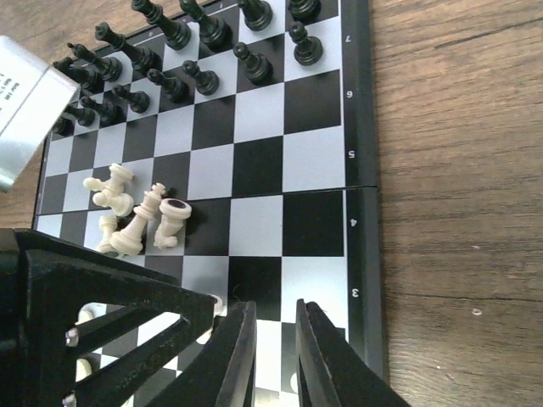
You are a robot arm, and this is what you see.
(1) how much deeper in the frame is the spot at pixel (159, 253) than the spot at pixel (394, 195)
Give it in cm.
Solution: 4.0 cm
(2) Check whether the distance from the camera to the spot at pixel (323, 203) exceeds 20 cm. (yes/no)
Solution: no
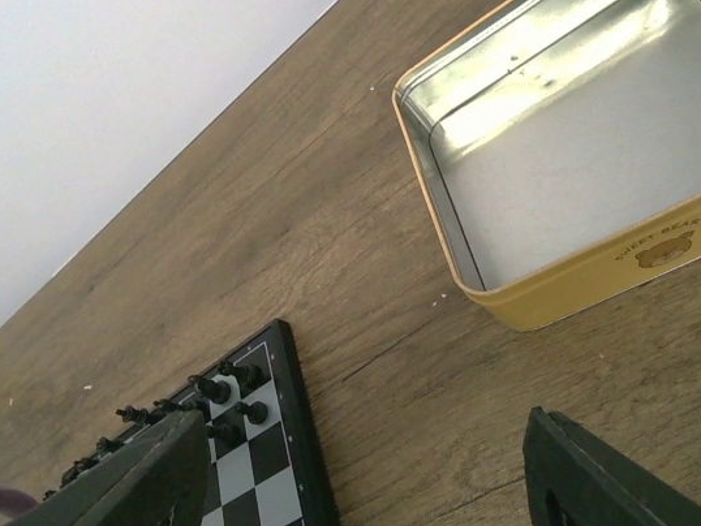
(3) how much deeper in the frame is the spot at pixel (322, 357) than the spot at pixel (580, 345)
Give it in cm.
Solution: 10.2 cm
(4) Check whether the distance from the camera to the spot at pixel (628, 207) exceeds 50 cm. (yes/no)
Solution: no
